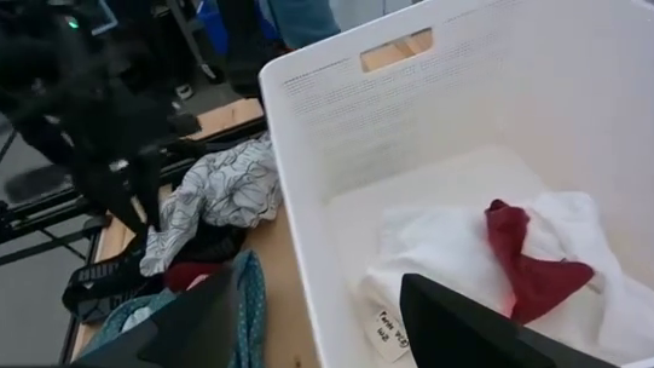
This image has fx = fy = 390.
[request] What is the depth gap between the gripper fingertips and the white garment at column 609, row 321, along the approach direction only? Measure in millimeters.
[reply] around 172 mm
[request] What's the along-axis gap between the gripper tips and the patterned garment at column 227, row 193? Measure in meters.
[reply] around 0.404 m
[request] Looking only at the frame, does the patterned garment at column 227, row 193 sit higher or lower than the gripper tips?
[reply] higher
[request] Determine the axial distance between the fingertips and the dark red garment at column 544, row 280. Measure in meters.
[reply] around 0.182 m
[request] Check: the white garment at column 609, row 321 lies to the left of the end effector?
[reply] no
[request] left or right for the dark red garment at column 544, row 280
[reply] right
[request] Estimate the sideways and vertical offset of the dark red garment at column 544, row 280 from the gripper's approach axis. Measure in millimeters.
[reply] right: 199 mm, then down: 98 mm
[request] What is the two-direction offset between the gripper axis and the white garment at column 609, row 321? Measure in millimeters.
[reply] right: 254 mm, then down: 131 mm
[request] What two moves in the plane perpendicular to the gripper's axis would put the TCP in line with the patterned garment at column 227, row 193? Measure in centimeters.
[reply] left: 8.6 cm, then down: 9.1 cm
